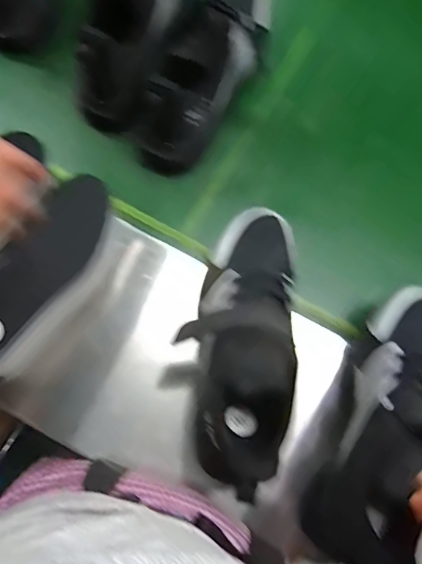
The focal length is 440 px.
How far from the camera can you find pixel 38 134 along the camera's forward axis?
2.394 ft

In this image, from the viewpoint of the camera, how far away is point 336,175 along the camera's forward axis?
557 mm

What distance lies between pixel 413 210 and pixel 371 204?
48 millimetres

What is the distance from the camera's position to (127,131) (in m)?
0.529

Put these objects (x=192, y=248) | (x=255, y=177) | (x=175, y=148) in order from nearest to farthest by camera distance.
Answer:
(x=192, y=248)
(x=175, y=148)
(x=255, y=177)

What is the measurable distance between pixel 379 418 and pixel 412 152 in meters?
0.340

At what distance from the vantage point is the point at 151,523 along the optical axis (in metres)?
0.292

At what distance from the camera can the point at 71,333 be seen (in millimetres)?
468

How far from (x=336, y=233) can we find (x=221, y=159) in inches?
6.74

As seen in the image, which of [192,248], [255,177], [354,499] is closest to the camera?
[354,499]

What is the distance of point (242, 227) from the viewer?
0.450 m

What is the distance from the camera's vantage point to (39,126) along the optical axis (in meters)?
0.722

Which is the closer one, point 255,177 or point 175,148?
point 175,148

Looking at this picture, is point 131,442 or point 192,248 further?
point 131,442

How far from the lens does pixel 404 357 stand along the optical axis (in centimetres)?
40.5

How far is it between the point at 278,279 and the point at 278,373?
90 mm

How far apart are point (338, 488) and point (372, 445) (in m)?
0.054

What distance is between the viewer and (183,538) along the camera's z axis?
0.282 metres

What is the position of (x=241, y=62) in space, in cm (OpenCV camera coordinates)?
(3.5, -25.3, 52.4)

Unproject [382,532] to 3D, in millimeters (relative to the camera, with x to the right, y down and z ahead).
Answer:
(131, 192, 332)

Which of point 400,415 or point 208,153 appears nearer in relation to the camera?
point 400,415

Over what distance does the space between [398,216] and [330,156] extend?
110 mm

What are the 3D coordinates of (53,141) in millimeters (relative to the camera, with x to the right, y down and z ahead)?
(-271, -241, 754)
